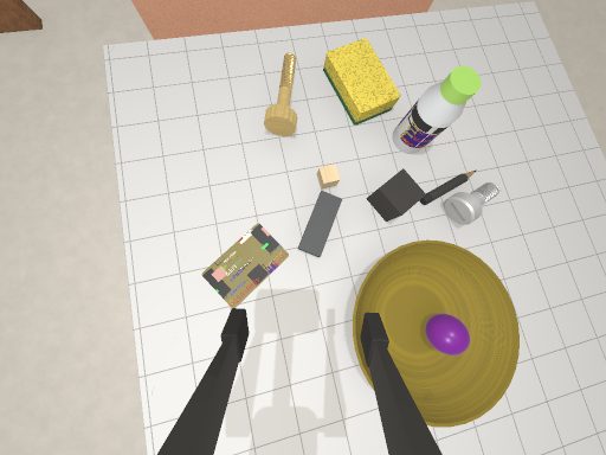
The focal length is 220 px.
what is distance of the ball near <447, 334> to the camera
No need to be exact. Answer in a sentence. Its depth is about 22 cm.
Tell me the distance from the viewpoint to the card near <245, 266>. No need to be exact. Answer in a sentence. The camera is 25 cm from the card near <245, 266>.
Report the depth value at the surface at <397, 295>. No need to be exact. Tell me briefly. Roughly 26 cm from the viewpoint.
